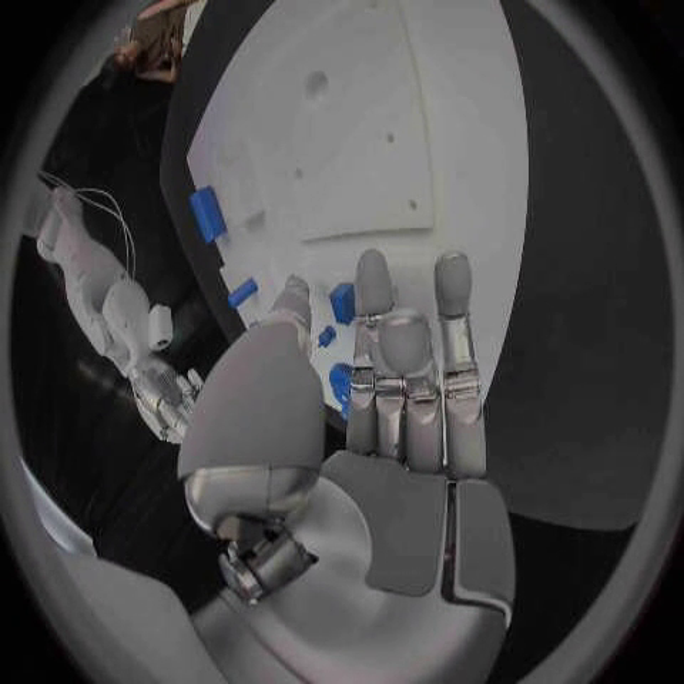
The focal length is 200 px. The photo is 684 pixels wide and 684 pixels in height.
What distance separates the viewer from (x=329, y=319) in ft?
0.637

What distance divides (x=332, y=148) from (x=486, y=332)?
0.137 meters

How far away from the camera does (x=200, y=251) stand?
35.9cm

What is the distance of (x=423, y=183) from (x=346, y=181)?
0.048 m

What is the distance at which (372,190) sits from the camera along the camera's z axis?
0.100 metres

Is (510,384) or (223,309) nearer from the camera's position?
(510,384)

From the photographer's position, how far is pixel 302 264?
17.3 cm

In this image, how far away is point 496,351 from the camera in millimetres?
110

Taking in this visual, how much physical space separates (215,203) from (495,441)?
40.5 cm

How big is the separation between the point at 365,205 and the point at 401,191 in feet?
0.080

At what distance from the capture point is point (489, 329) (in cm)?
10.7

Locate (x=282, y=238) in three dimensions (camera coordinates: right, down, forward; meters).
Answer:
(-0.059, -0.080, 0.170)

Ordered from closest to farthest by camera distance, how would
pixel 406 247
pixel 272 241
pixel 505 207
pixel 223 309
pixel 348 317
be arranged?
1. pixel 505 207
2. pixel 406 247
3. pixel 348 317
4. pixel 272 241
5. pixel 223 309

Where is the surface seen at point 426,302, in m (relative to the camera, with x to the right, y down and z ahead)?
(0.056, -0.022, 0.123)

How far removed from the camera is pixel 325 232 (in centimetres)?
13.6

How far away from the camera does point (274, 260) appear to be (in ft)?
0.641

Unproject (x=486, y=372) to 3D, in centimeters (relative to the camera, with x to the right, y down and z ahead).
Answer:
(10.8, 1.8, 12.3)

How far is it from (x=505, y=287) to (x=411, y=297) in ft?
0.202

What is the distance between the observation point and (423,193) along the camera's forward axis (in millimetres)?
85

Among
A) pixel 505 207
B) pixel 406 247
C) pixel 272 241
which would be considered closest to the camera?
pixel 505 207

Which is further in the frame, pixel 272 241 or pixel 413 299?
pixel 272 241
